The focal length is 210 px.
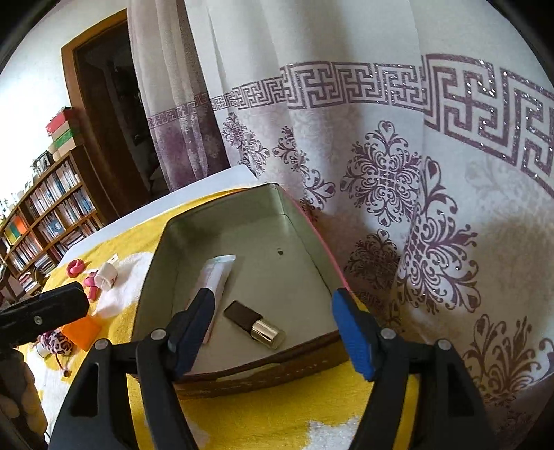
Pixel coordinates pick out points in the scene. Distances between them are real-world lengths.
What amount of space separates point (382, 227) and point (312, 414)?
25.9 centimetres

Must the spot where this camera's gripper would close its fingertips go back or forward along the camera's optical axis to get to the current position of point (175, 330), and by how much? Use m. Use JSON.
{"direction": "back", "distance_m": 0.055}

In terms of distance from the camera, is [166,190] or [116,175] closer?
[116,175]

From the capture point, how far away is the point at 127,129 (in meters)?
2.351

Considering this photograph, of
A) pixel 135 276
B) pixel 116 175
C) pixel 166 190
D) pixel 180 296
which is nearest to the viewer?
pixel 180 296

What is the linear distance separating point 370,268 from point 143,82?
907 millimetres

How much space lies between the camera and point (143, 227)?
0.447 meters

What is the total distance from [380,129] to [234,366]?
0.289 metres

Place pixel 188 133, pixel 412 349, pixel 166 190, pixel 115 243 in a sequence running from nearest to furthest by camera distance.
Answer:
pixel 412 349 < pixel 115 243 < pixel 188 133 < pixel 166 190

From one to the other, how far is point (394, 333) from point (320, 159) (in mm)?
188

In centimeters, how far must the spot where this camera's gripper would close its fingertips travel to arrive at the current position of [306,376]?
7.8

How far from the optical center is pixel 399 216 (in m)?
0.248

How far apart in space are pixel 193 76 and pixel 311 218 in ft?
2.201

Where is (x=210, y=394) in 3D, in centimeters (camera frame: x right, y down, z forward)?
(-4.8, 12.5, 12.8)

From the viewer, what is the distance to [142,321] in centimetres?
15.8

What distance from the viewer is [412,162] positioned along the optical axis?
0.617 ft

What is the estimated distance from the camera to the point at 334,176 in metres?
0.227

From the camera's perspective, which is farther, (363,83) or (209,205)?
(209,205)

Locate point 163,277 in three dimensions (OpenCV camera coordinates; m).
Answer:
(-0.130, 0.049, 0.230)

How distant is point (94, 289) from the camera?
0.923 feet

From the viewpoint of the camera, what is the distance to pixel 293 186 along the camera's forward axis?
0.427m

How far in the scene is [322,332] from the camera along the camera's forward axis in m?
0.170

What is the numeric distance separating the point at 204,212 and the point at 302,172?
0.158 m

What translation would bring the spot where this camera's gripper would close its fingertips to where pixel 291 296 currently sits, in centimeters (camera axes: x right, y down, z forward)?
(1.8, 2.5, 8.0)

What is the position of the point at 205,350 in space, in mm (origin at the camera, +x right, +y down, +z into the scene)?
(-64, 111, 179)

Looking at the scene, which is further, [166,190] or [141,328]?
[166,190]

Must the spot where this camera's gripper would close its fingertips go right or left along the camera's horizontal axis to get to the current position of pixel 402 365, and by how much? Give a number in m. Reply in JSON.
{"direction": "right", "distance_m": 0.044}
